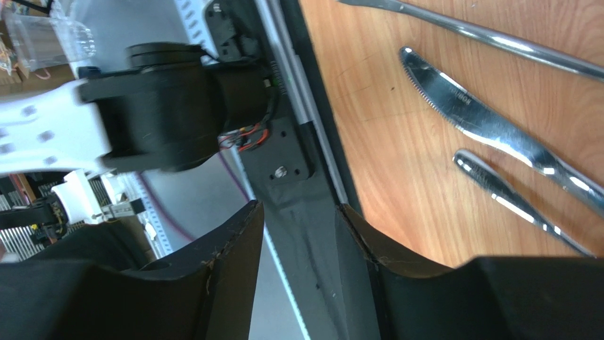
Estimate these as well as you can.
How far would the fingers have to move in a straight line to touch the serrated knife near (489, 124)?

5.5 inches

